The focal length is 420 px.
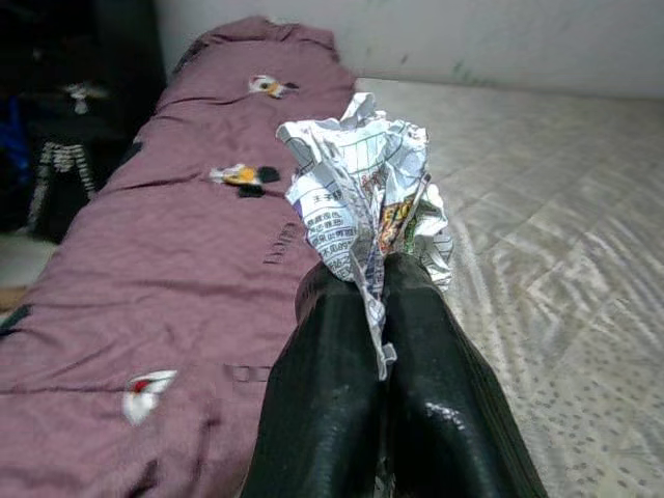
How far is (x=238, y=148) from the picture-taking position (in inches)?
35.23

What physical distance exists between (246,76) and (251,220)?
0.611 meters

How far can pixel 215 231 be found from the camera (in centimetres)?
68.5

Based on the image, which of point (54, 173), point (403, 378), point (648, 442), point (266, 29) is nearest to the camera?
point (403, 378)

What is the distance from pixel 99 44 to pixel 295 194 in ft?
3.885

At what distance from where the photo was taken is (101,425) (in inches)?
16.24

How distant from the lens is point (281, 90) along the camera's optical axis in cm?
115.1

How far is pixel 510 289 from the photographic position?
0.658 meters

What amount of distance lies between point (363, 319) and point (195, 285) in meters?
0.547

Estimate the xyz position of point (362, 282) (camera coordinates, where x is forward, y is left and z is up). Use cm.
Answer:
(7.0, -0.5, -0.6)

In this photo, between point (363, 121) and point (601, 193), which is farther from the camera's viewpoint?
point (601, 193)

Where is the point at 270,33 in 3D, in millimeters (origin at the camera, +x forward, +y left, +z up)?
(1277, 187, 643)

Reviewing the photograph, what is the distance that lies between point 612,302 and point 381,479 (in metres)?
0.727

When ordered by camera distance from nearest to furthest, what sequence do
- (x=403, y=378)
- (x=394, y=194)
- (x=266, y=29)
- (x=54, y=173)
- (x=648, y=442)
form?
(x=403, y=378) → (x=394, y=194) → (x=648, y=442) → (x=54, y=173) → (x=266, y=29)

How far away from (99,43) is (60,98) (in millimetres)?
188

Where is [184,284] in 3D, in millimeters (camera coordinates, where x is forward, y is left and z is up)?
(576, 201, -52)

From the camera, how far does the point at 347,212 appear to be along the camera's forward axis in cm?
7.8

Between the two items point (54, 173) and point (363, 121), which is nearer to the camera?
point (363, 121)

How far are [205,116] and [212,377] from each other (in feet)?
2.451

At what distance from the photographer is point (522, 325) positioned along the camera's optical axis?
23.72 inches

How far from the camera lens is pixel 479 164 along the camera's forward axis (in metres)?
0.980

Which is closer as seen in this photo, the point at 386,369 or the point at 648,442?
the point at 386,369

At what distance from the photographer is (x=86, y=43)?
3.323 ft
